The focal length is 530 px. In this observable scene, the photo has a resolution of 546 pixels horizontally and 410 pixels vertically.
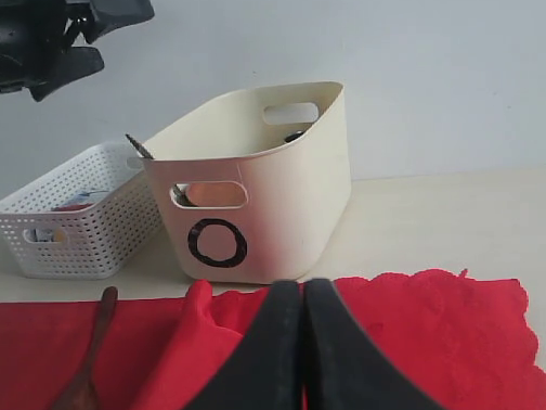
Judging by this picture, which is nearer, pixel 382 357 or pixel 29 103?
pixel 382 357

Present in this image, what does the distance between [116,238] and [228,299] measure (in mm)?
181

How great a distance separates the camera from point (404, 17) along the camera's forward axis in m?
0.591

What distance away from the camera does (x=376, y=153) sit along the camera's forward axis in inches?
26.79

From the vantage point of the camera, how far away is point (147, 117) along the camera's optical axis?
2.443 ft

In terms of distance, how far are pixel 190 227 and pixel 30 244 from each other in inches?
8.49

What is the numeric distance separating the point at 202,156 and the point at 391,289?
11.05 inches

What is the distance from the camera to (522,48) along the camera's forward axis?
0.576 metres

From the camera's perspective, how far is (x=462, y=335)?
1.271 ft

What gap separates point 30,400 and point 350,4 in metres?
0.498

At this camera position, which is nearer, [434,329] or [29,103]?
[434,329]

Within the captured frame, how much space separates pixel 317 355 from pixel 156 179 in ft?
1.419

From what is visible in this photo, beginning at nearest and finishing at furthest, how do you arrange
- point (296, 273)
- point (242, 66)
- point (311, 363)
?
point (311, 363), point (296, 273), point (242, 66)

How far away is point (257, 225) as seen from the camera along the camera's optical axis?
48.6 cm

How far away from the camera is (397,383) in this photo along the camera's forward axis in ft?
0.252

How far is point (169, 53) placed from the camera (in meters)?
0.689

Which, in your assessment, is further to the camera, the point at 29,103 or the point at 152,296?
the point at 29,103

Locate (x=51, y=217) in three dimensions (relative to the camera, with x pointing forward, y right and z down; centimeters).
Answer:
(57.8, -23.3, 1.2)

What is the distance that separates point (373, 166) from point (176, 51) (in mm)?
295

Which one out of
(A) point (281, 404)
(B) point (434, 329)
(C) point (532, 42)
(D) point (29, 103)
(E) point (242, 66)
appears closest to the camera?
(A) point (281, 404)

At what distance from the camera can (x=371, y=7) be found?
0.595m

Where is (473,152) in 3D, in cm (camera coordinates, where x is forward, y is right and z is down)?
(64.8, 24.7, -6.5)

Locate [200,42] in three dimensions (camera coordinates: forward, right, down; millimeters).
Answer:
(670, -91, -205)
